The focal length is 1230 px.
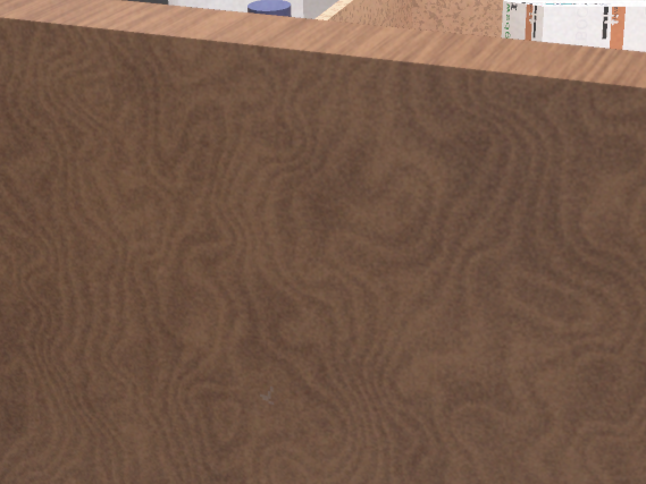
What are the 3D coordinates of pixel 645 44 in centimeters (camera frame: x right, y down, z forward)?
(21.8, -13.3, 82.8)

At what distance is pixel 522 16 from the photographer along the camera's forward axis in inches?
32.80

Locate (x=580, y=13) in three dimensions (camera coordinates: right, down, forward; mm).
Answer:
(170, -151, 810)

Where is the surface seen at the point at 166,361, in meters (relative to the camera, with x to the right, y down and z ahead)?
(-0.035, 0.027, 0.278)

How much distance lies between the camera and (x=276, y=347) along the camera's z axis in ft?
0.86

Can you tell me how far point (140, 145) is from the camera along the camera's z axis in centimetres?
25.6

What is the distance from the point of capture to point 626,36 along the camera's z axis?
823 mm

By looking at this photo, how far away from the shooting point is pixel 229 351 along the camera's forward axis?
0.883 ft

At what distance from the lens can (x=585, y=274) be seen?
0.741 ft

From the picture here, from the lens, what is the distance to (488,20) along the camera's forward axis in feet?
3.26

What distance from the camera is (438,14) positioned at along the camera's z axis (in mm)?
1007

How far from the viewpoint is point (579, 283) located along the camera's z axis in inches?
8.94
